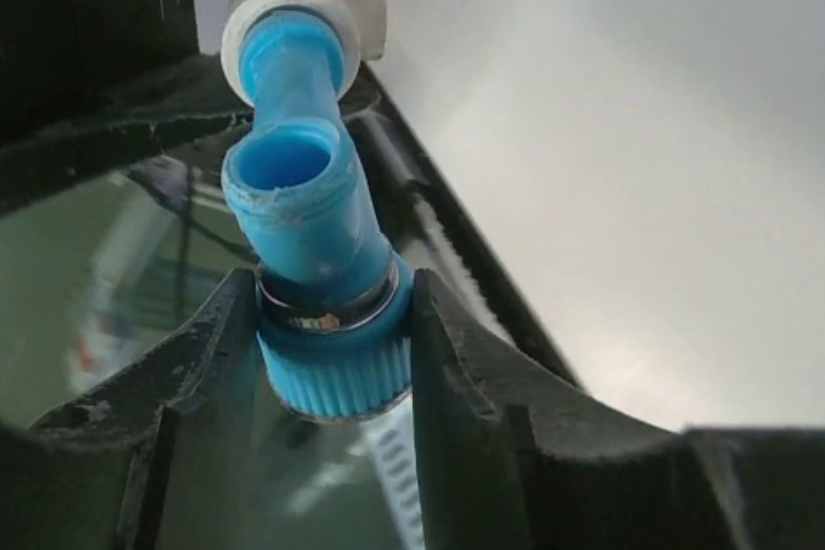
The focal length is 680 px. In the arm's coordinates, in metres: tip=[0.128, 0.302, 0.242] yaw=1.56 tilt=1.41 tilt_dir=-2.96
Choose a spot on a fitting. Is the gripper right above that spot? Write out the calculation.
Fitting: pixel (333, 279)
Spot straight below the gripper: (762, 389)
Offset right in the image ≈ 0.017 m (measured in the arm's xy plane; from this camera angle, the point appears left of the landing spot)
Offset up in the image ≈ -0.007 m (measured in the arm's xy plane; from this camera angle, the point appears above the landing spot)
Image right, in the arm's axes = (cos(yaw), sin(yaw)) = (cos(1.56), sin(1.56)) = (0.011, 1.000)
Image up, in the arm's axes = (-sin(yaw), cos(yaw)) = (-1.000, 0.011)
Move = offset right × image right + offset up × image up = 0.017 × (0.011, 1.000) + (-0.007) × (-1.000, 0.011) = (0.007, 0.017) m
New position = tip + move = (0.128, 0.302) + (0.007, 0.017) = (0.135, 0.319) m
Length of the move = √(0.007² + 0.017²) = 0.018 m
Lined up (within 0.02 m)? 0.018 < 0.02, so yes
